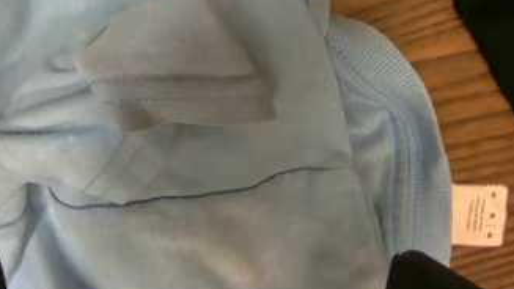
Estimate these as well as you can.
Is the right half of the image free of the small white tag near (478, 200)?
No
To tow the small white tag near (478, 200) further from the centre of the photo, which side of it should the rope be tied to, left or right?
Right
